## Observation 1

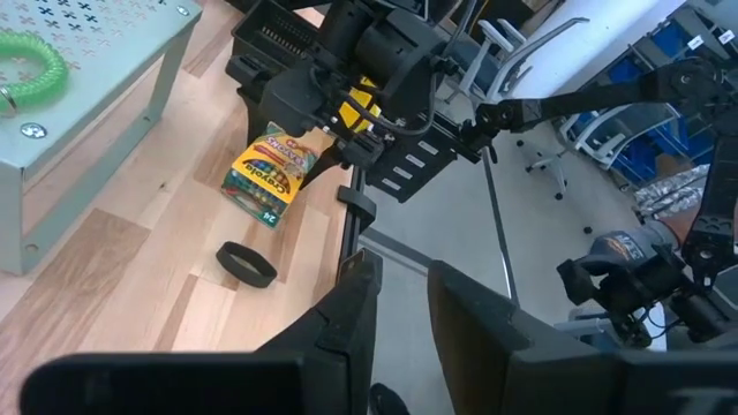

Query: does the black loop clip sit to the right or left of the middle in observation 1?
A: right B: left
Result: B
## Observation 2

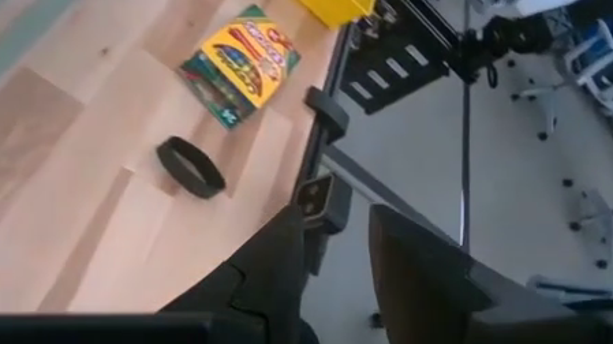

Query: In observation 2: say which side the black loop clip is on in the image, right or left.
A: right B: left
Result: B
